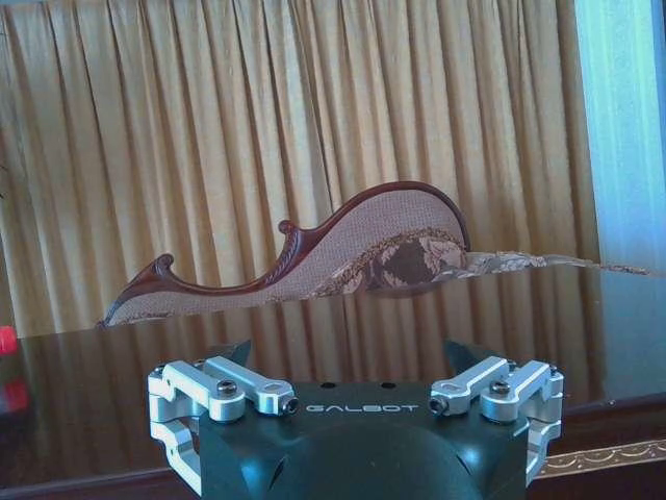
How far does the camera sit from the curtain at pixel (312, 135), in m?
2.275 metres

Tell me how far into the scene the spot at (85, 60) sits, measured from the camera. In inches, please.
87.5 inches

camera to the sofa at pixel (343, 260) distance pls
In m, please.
1.742 metres

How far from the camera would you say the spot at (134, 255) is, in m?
2.305 metres

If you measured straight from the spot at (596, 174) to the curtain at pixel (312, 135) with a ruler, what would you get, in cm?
144.5 centimetres

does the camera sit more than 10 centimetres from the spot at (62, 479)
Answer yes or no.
Yes

